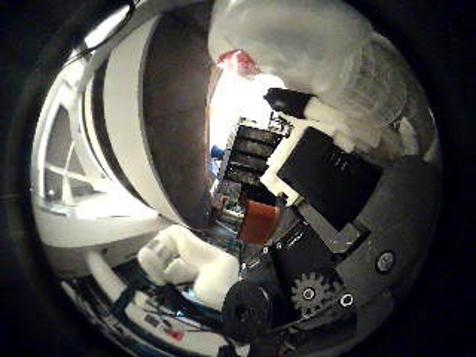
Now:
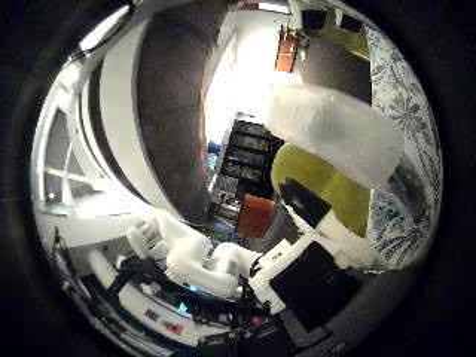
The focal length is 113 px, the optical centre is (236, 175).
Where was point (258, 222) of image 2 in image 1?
[260, 228]
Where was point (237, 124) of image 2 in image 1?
[240, 129]
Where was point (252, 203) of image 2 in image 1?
[255, 208]
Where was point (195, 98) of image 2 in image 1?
[201, 101]
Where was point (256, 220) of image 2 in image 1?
[259, 226]
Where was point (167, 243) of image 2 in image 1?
[188, 266]
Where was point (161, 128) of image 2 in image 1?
[165, 130]
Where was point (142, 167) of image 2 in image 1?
[144, 169]
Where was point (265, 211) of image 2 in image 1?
[268, 217]
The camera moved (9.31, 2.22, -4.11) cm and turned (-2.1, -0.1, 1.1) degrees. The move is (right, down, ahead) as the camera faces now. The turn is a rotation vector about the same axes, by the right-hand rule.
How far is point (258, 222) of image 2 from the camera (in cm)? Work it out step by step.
Same point in image 1: (260, 228)
Lens distortion: small
Without the rotation = (260, 228) rotated by (2.1, 0.1, -1.1) degrees = (261, 223)
Disparity in x = 261 - 258 = 3 px, too small to triangulate
Depth ≈ 276.7 cm
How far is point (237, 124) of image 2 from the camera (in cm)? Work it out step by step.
Same point in image 1: (240, 129)
Lens distortion: small
Without the rotation = (240, 129) rotated by (2.1, 0.1, -1.1) degrees = (239, 124)
Disparity in x = 239 - 237 = 2 px, too small to triangulate
Depth ≈ 354.0 cm
